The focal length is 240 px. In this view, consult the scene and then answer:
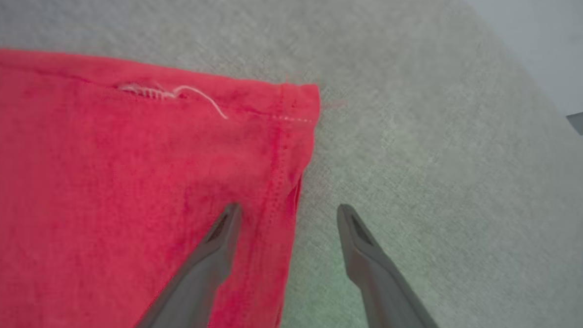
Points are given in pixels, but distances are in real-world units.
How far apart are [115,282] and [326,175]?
11.2 cm

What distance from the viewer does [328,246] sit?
0.126 m

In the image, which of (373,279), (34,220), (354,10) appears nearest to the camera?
(373,279)

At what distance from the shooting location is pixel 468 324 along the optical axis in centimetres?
14.7

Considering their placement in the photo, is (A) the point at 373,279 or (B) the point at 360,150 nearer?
(A) the point at 373,279

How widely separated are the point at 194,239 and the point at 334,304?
80 mm

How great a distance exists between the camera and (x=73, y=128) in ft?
0.344

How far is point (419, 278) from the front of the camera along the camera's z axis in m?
0.139

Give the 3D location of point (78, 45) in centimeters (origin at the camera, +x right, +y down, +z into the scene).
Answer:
(-9.7, -5.4, 10.5)

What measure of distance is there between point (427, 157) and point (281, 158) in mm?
89

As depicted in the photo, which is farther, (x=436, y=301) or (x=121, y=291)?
(x=436, y=301)

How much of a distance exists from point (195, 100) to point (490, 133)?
0.186 metres

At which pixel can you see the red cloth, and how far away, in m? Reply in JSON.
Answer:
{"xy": [118, 189], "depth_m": 0.107}

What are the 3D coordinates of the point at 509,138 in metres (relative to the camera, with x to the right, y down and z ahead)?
(0.151, -0.018, 0.168)

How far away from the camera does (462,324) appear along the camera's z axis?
0.146 meters

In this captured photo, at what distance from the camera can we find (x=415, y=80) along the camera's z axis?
14.9 centimetres

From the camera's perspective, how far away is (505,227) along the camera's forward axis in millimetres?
160

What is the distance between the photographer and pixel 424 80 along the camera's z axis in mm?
151
